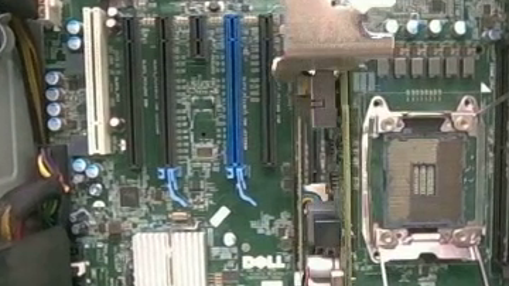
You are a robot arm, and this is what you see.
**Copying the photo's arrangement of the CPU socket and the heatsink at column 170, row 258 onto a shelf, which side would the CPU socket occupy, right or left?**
right

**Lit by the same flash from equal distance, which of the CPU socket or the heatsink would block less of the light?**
the heatsink

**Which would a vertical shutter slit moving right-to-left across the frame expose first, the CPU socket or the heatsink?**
the CPU socket

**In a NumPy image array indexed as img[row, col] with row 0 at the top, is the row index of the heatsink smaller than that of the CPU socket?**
no

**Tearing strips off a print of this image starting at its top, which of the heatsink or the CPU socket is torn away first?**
the CPU socket

